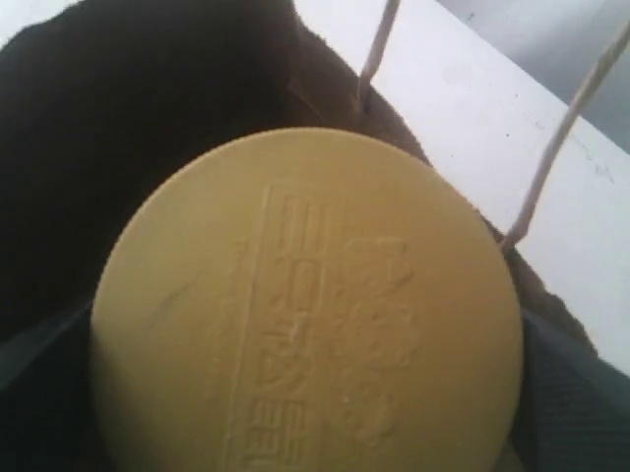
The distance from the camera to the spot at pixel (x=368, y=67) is 48.0 centimetres.
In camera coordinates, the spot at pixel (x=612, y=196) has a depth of 44.5 centimetres.
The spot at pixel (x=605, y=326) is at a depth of 40.2 centimetres.
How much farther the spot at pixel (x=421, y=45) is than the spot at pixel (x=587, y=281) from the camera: 8.2 centimetres.
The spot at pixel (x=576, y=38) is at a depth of 51.2 centimetres.
